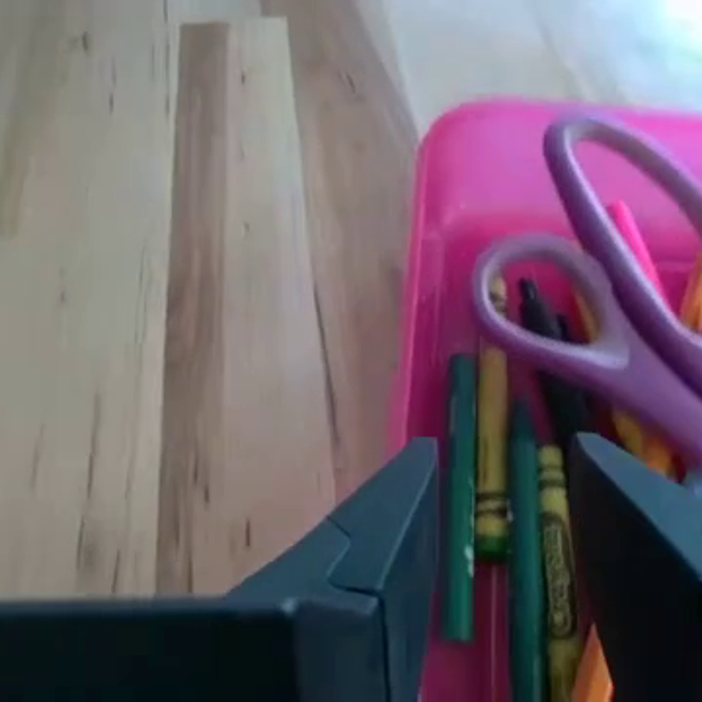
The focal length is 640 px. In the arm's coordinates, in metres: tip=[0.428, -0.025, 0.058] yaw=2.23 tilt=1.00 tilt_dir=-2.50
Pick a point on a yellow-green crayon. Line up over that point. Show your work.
Yellow-green crayon: at (492, 420)
Spot straight below the gripper: (477, 560)
Offset right in the picture ≈ 0.005 m
Offset up in the picture ≈ 0.036 m
Picture right, in the arm's axes = (cos(yaw), sin(yaw)) = (cos(2.23), sin(2.23)) = (-0.612, 0.790)
Picture up, in the arm's axes = (-sin(yaw), cos(yaw)) = (-0.790, -0.612)
Move = offset right × picture right + offset up × picture up = 0.005 × (-0.612, 0.790) + 0.036 × (-0.790, -0.612) = (-0.032, -0.018) m
Goal = tip + move = (0.428, -0.025) + (-0.032, -0.018) = (0.396, -0.043) m
Length of the move = √((-0.032)² + (-0.018)²) = 0.037 m
Lined up before the move (within 0.02 m)? 0.037 ≥ 0.02, so no
